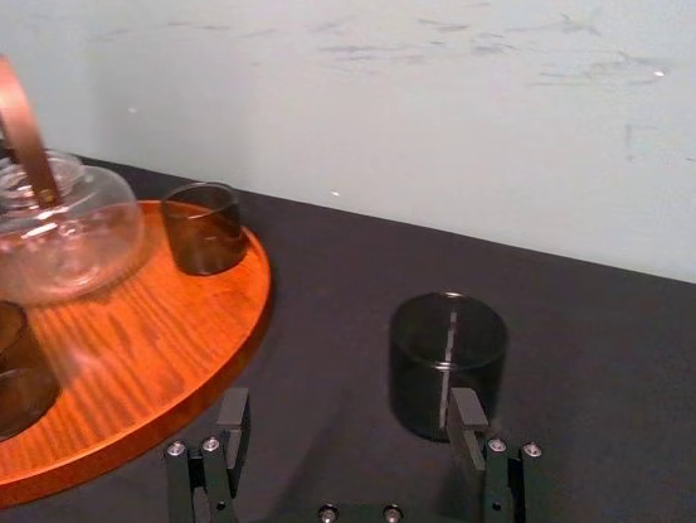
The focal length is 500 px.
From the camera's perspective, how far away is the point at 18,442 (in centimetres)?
28.4

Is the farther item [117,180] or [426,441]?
[117,180]

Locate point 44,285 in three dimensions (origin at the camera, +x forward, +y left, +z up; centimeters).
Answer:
(37.4, 23.5, -1.9)

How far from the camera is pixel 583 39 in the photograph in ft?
1.195

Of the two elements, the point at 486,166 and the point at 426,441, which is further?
the point at 486,166

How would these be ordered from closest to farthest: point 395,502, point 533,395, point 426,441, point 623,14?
point 395,502
point 426,441
point 533,395
point 623,14

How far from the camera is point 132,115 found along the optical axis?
0.625m

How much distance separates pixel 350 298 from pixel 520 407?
151mm

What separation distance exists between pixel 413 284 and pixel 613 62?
22.1 cm

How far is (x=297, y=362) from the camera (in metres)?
0.338

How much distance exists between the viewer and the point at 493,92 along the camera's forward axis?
1.347 feet

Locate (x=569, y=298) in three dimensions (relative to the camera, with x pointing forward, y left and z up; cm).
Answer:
(38.7, -17.1, -2.8)

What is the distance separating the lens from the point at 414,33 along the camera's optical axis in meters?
0.415

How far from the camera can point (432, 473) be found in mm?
265

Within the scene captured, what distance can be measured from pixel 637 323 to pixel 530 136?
0.167 meters

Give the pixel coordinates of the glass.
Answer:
(447,361)

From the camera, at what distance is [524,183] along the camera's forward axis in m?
0.436

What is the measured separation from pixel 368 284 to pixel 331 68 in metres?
0.211
